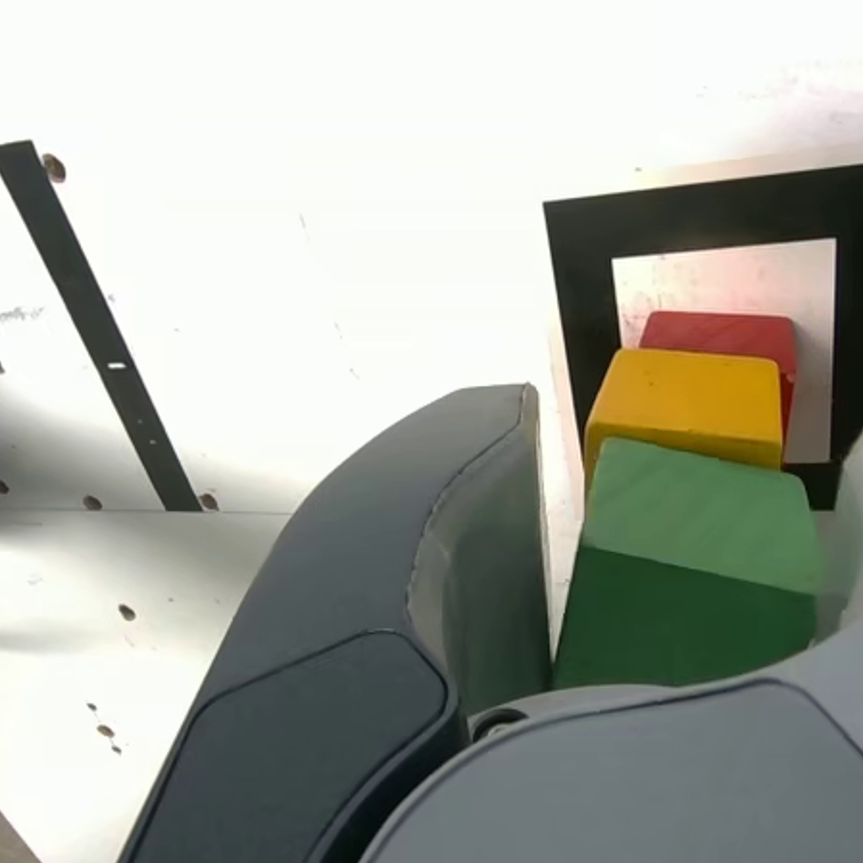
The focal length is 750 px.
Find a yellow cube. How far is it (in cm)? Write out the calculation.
Position in the image: (694, 402)
Endpoints: (588, 418), (778, 410)
Apparent size = sqrt((778 - 588)^2 + (418 - 410)^2) = 190 px
True size ≈ 4.0 cm
Depth = focal length * true size / apparent size = 750 * 4.0 / 190 = 15.8 cm
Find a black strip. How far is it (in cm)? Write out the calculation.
Position in the image: (20, 166)
Endpoints: (9, 145), (187, 509)
Apparent size = sqrt((187 - 9)^2 + (509 - 145)^2) = 405 px
True size ≈ 14.8 cm
Depth = focal length * true size / apparent size = 750 * 14.8 / 405 = 27.4 cm
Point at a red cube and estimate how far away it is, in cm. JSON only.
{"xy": [702, 333], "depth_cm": 21.3}
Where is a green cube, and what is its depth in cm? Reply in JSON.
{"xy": [685, 508], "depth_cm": 13.3}
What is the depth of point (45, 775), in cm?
49.2
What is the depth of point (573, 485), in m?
0.265
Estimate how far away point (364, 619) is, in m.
0.078
